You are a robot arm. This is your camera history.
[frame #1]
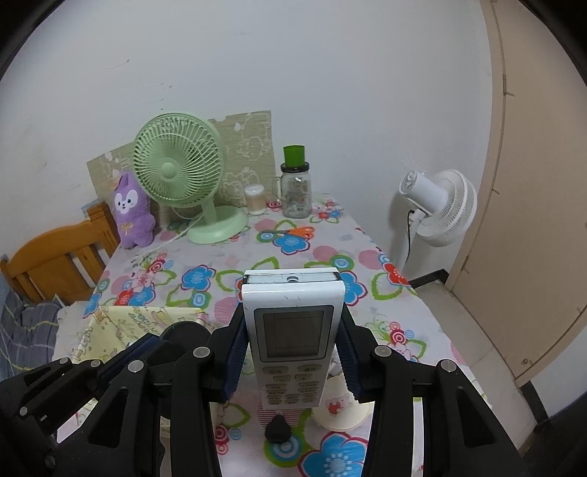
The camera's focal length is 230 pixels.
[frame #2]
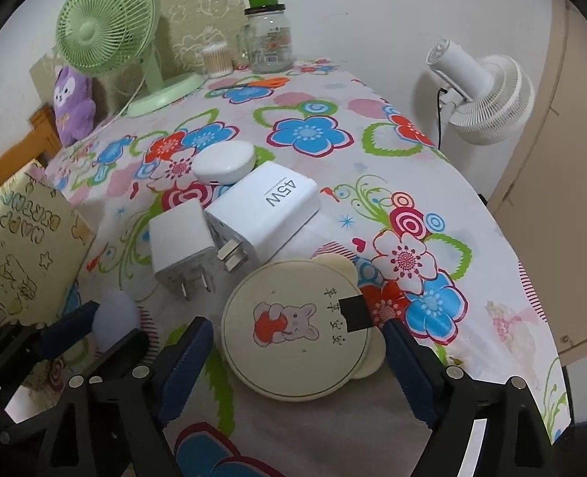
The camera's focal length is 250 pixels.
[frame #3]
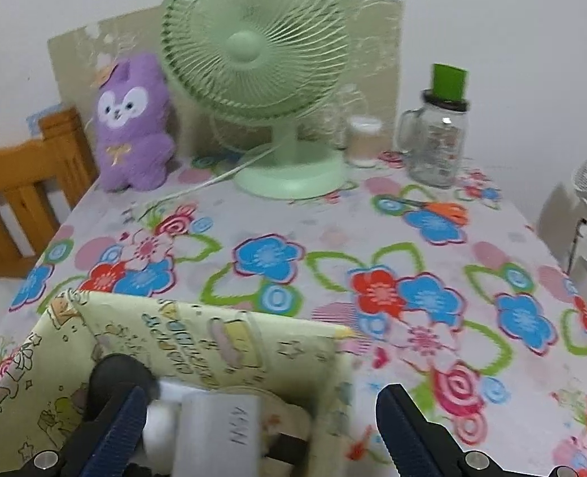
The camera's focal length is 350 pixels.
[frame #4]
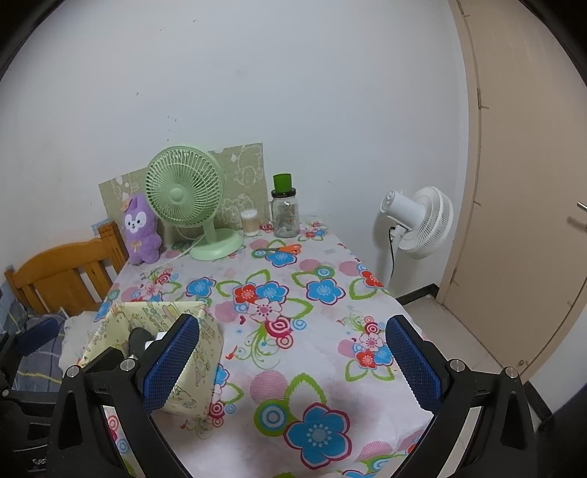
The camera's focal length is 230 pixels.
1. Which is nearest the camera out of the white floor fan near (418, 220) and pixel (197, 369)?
pixel (197, 369)
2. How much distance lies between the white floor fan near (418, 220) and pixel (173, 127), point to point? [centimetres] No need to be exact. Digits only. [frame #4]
89
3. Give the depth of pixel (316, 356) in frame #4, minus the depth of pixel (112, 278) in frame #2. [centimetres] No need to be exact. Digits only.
18
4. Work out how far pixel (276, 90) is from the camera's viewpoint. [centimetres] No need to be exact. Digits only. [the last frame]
58
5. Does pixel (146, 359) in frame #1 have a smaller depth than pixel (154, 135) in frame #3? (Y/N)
Y
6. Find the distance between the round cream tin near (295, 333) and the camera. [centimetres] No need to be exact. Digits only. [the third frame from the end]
11
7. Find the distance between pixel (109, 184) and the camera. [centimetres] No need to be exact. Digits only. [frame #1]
51
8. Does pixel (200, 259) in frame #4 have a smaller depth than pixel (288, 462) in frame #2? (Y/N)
N
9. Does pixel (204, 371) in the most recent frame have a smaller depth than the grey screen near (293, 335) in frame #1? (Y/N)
N
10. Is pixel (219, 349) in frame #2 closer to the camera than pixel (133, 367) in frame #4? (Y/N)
N
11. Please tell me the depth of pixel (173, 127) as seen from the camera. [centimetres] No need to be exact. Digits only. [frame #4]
56
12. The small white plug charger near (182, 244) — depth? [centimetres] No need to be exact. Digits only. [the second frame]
13
